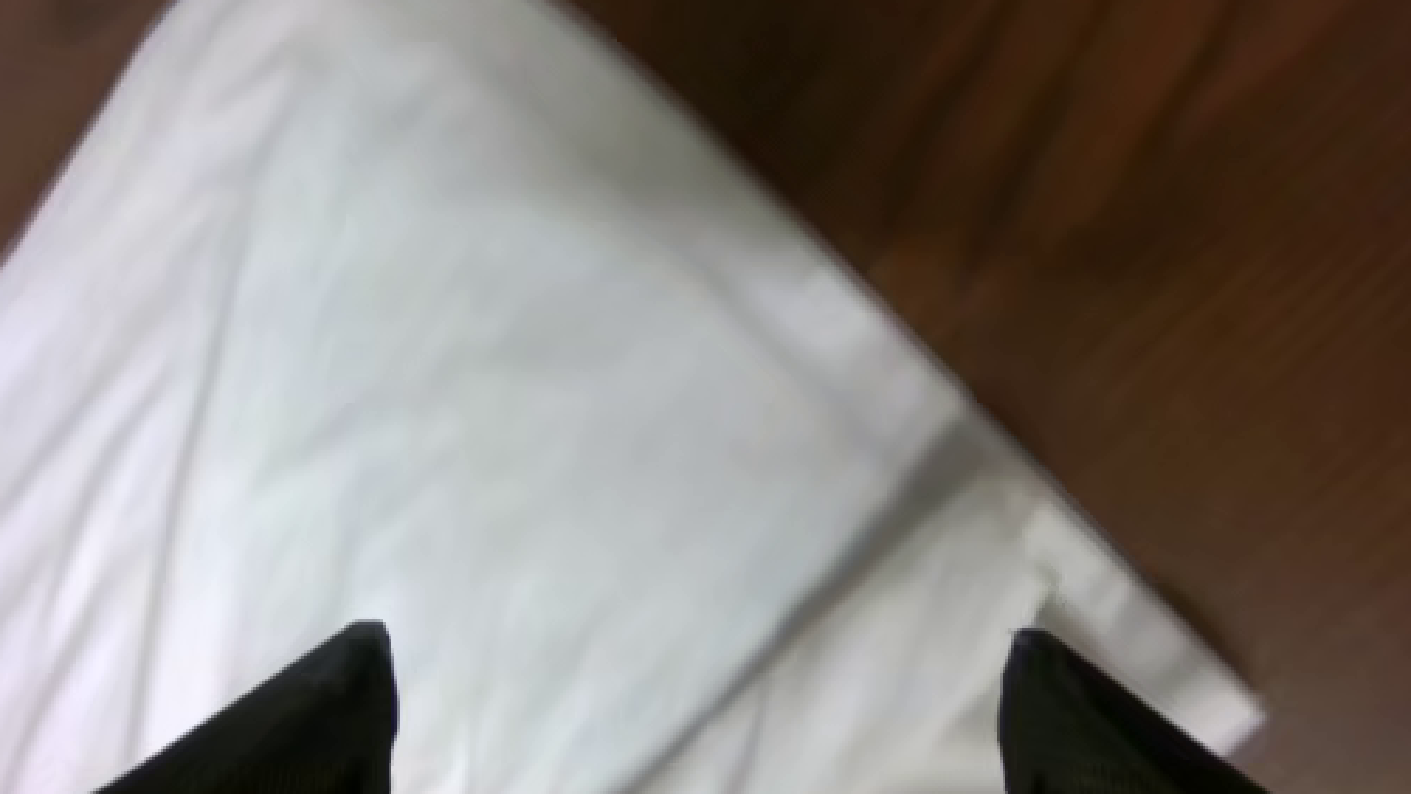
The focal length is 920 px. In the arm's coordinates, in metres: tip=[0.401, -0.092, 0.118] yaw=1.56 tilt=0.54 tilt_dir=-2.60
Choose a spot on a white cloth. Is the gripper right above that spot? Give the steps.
White cloth: at (409, 358)
Spot straight below the gripper: (862, 530)
Gap right in the image ~ -0.123 m
Gap up in the image ~ 0.041 m
Image right, in the arm's axes = (cos(yaw), sin(yaw)) = (cos(1.56), sin(1.56)) = (0.011, 1.000)
Image up, in the arm's axes = (-sin(yaw), cos(yaw)) = (-1.000, 0.011)
Move = gap right * image right + gap up * image up = -0.123 * (0.011, 1.000) + 0.041 * (-1.000, 0.011) = (-0.042, -0.123) m
New position = tip + move = (0.401, -0.092) + (-0.042, -0.123) = (0.359, -0.215) m
Length of the move = sqrt((-0.042)**2 + (-0.123)**2) = 0.130 m
Lined up (within 0.02 m)? 0.130 >= 0.02, so no
